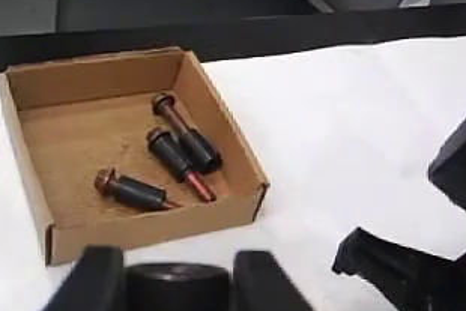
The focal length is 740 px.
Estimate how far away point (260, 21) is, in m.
0.715
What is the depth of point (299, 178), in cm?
56.4
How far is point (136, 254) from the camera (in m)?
0.491
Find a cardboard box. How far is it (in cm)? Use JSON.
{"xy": [80, 116], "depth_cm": 58.3}
